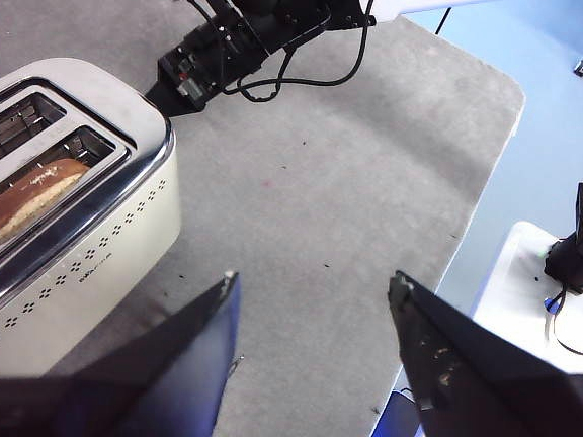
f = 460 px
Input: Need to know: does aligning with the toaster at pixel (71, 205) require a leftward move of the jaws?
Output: Yes.
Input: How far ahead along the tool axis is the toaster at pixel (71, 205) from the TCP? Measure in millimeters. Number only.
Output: 194
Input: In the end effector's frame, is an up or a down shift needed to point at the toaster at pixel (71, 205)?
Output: down
